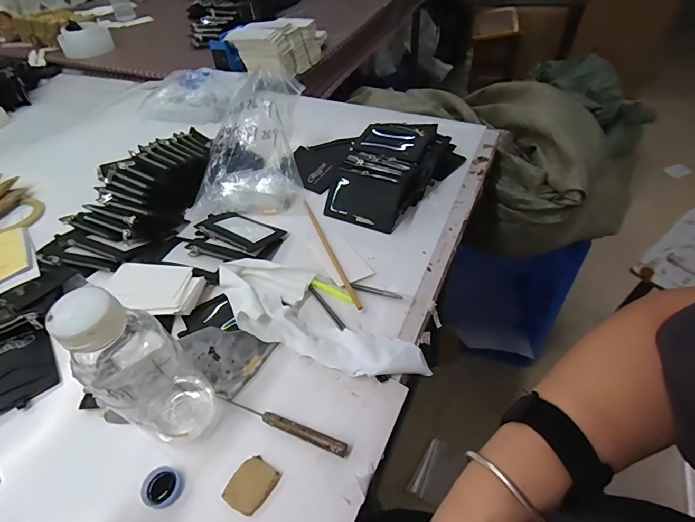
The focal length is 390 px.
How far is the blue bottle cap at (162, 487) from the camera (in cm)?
34.2
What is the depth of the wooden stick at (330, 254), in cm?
53.3
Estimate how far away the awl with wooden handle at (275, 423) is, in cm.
37.0
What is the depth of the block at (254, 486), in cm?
33.8
